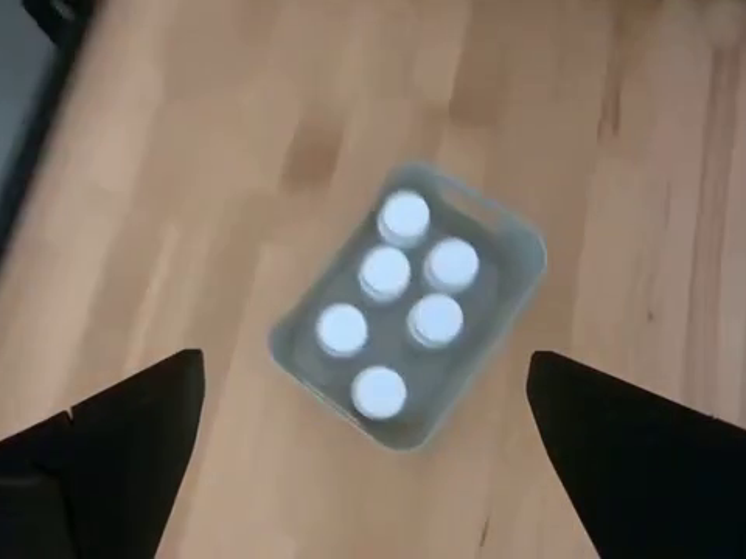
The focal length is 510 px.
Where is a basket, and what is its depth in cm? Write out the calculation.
Position in the image: (512, 246)
Opposite edges: (334, 406), (490, 199)
Span in the image = sqrt((490 - 334)^2 + (406 - 199)^2) = 259 px
Physical span: about 21.6 cm
Distance from the camera = focal length * physical span / span in the image = 510 * 21.6 / 259 = 42.5 cm
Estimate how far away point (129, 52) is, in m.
0.53
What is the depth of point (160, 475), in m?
0.09
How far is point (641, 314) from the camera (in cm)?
44.0
